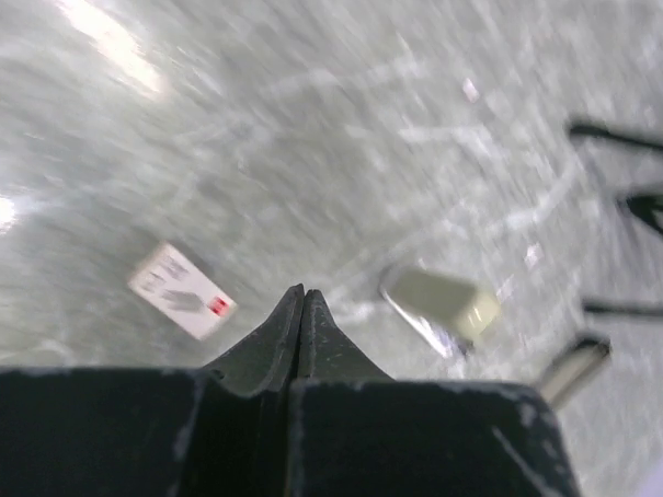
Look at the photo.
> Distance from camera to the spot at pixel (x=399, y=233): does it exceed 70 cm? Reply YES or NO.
NO
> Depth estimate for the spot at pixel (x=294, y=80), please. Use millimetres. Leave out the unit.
251
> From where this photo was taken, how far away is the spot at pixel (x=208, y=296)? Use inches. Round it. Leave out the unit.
10
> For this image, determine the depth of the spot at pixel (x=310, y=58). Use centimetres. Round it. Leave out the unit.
25
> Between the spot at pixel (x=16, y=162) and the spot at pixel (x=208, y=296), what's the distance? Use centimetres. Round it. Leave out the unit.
11
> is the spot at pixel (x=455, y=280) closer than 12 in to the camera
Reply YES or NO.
YES
